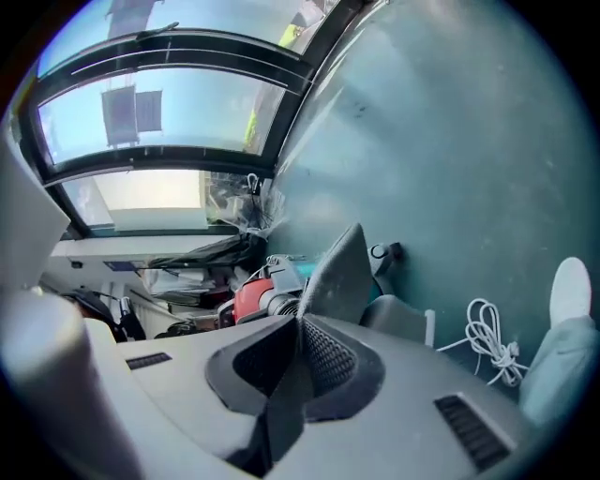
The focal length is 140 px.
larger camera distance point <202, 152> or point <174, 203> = Point <174, 203>
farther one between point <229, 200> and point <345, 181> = Point <229, 200>
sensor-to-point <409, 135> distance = 29 cm
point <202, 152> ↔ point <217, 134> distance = 18 cm
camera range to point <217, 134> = 78 cm
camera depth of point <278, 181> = 109 cm
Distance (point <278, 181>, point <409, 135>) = 96 cm
